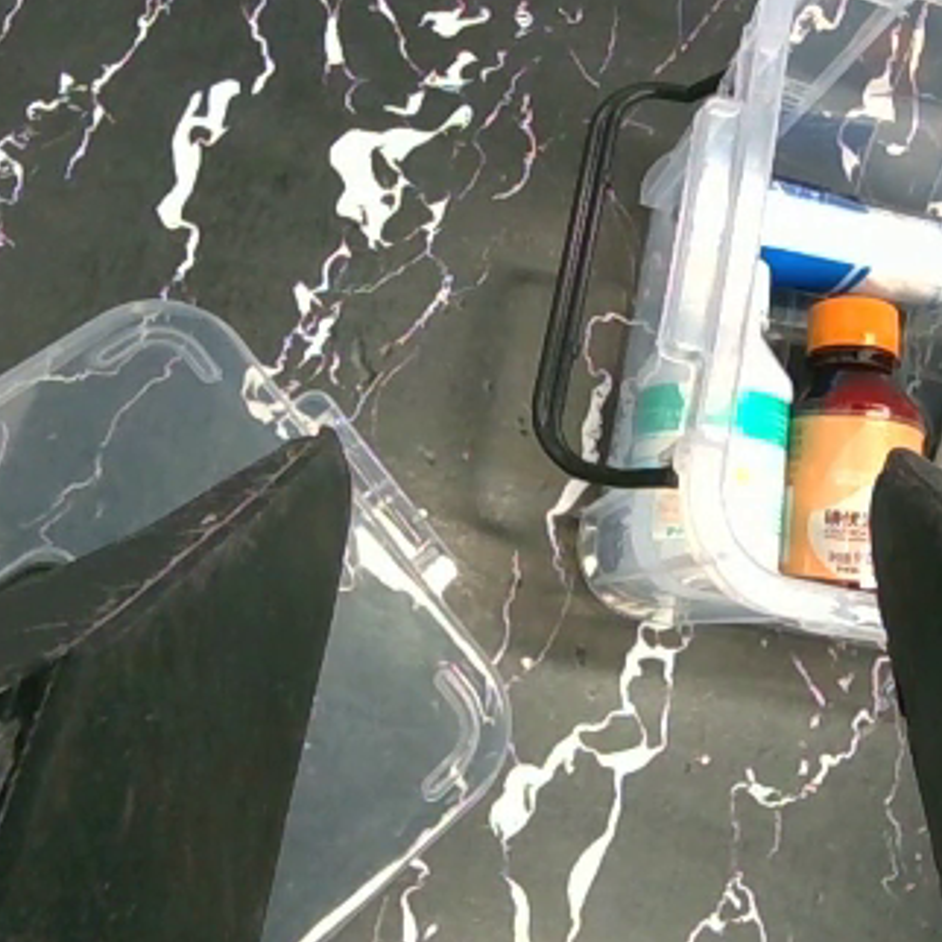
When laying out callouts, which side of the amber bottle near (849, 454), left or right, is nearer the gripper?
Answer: Left
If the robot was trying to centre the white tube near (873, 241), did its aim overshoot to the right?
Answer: No
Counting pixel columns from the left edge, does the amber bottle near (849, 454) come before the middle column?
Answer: No
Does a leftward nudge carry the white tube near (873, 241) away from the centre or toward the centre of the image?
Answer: Toward the centre
